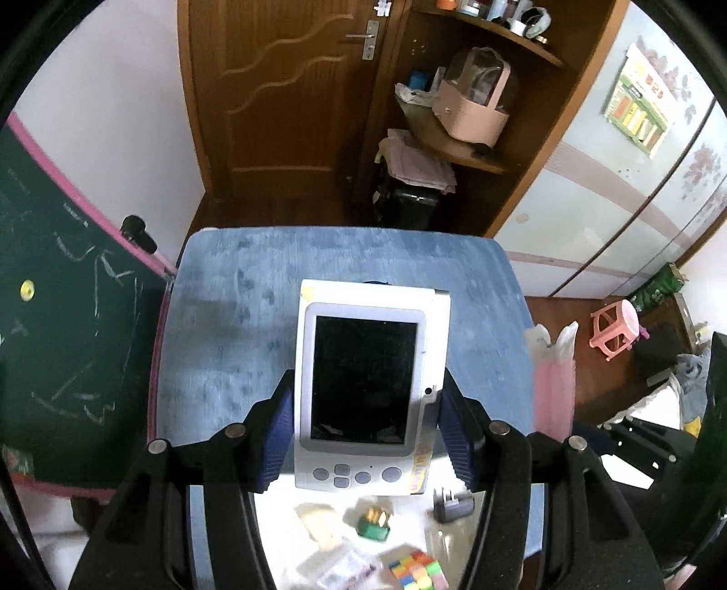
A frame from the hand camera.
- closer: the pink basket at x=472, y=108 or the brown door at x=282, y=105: pink basket
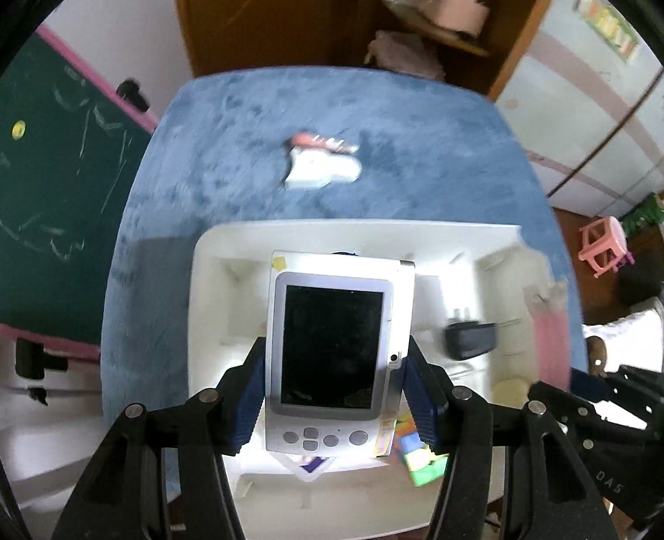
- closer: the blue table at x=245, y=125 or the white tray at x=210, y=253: white tray
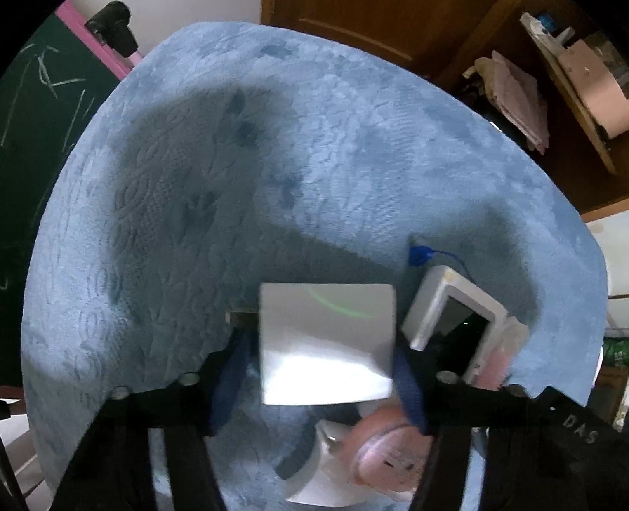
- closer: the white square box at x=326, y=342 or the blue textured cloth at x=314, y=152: white square box
